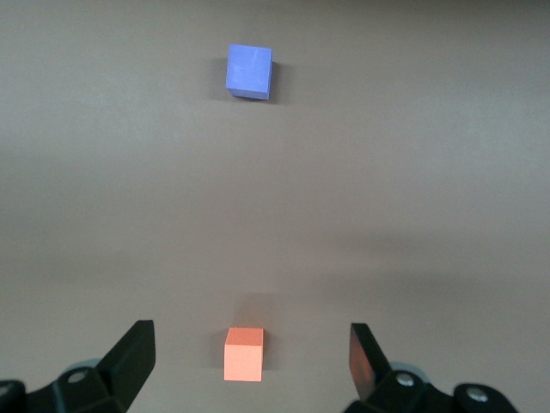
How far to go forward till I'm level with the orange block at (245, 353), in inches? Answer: 13.7 inches
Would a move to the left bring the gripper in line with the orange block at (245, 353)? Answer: yep
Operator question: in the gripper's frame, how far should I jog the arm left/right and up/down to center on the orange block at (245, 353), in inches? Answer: left: 1.5 inches, down: 8.5 inches
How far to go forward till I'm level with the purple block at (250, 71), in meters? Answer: 0.326 meters
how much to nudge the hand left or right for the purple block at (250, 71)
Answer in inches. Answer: left: 0.9 inches
